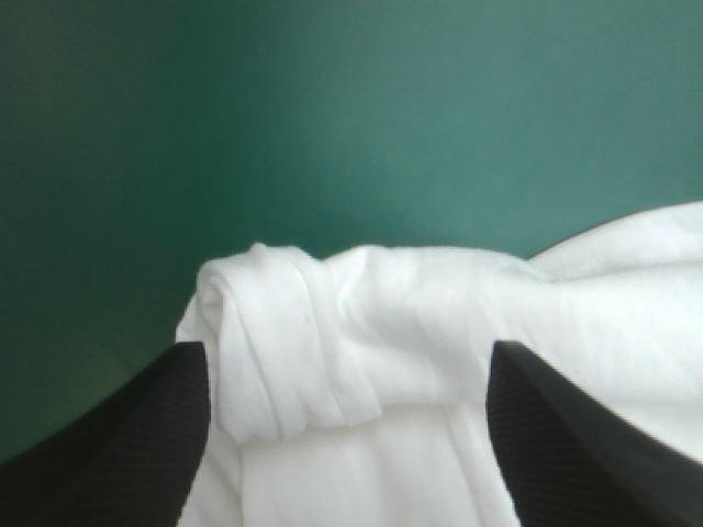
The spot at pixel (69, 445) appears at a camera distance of 77 millimeters.
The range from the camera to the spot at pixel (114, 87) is 198 millimeters.
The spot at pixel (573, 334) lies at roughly 180 millimeters from the camera.
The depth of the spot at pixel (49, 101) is 200 millimeters.
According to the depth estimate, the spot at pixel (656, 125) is 186 millimeters from the camera.
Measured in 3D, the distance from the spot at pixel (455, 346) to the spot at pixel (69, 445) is 124 millimeters.
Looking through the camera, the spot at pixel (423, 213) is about 194 millimeters away.
